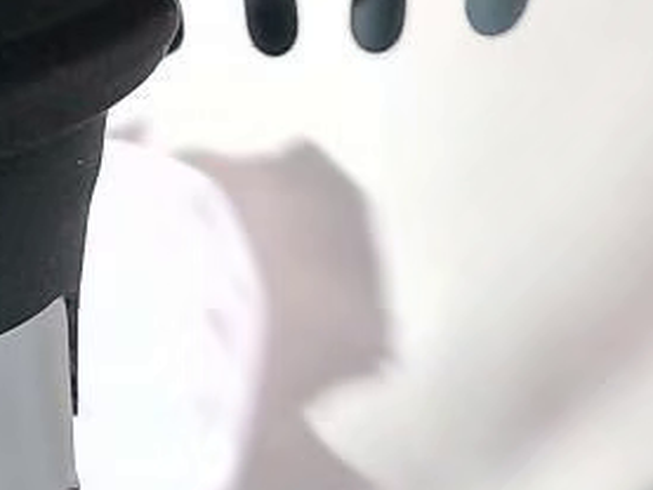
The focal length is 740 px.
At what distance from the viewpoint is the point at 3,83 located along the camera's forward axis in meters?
0.05

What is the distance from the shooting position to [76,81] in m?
0.06

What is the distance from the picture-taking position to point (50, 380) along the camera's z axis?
0.233ft

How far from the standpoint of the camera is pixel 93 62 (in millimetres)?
56

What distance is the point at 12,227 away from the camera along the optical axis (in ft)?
0.19

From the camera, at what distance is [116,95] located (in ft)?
0.20

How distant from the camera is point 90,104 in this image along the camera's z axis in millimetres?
57

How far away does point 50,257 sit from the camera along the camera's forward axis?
0.06 m

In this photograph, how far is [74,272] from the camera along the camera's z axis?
69mm

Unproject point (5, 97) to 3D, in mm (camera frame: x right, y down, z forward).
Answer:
(-22, -10, 50)
